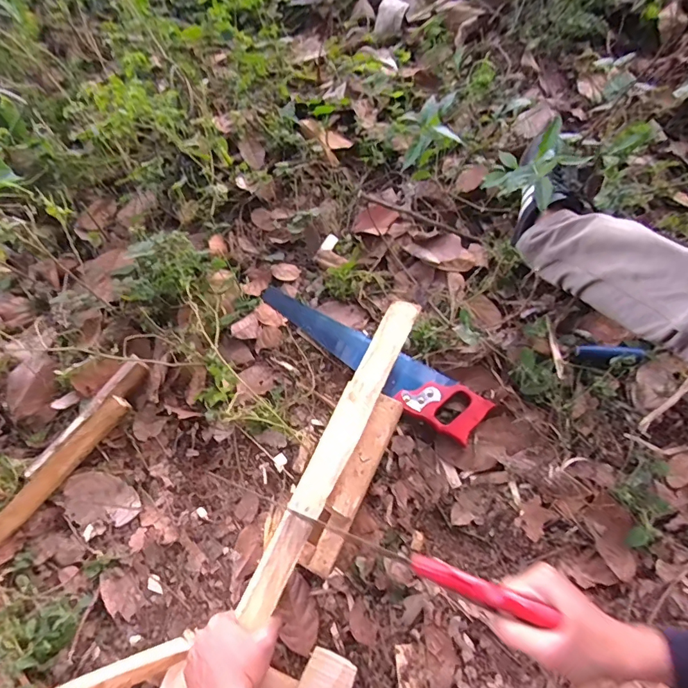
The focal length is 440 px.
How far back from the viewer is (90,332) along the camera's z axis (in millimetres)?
815

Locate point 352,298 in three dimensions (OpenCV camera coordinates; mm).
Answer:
(15, -85, 832)

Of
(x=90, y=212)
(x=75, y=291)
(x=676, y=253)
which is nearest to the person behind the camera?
(x=676, y=253)

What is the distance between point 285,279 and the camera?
837 millimetres

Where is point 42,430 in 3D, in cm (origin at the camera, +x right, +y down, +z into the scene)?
(-50.7, 14.5, 74.5)

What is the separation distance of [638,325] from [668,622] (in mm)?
394

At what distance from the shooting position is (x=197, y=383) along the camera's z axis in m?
0.764

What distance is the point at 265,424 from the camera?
72.0 centimetres

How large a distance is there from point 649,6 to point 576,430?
1187 millimetres

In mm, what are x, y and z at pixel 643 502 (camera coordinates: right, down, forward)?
(430, 228, 635)

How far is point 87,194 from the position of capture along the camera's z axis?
933 millimetres

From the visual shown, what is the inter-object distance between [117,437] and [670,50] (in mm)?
1496

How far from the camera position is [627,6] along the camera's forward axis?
3.863 feet

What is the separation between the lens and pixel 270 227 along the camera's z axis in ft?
2.960

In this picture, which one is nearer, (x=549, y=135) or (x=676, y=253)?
(x=676, y=253)

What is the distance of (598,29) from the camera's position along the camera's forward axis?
116.5 centimetres

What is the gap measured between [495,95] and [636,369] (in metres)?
0.731

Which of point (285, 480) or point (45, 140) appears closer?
point (285, 480)

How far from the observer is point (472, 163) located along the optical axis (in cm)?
90.8

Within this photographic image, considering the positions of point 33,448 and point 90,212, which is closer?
point 33,448

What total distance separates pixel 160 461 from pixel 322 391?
28.9 cm

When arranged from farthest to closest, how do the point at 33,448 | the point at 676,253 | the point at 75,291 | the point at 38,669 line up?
the point at 75,291
the point at 33,448
the point at 38,669
the point at 676,253

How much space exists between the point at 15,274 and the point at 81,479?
44.2 cm
